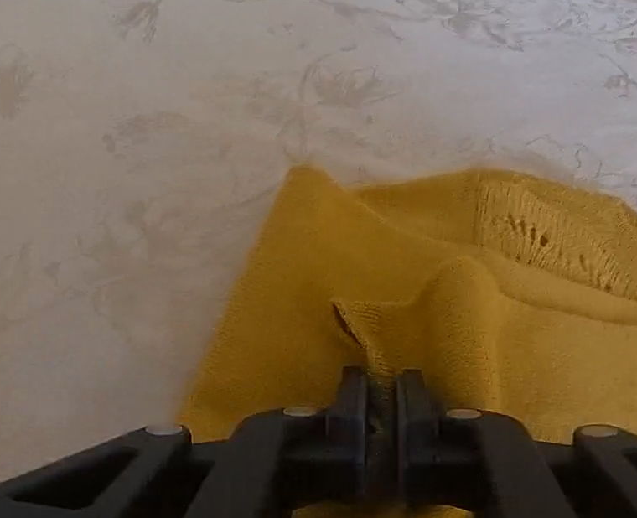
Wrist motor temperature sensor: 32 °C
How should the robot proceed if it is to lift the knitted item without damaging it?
It should maintain a gentle but secure grip and lift slowly, so that the knit is neither stretched nor snagged.
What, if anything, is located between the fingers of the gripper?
A fold of mustard-yellow knitted fabric is located between the gripper's fingers.
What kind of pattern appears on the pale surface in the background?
The pale surface bears a faint floral or leafy pattern in a slightly darker tone.
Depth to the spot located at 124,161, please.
0.245 m
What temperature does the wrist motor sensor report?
32 °C
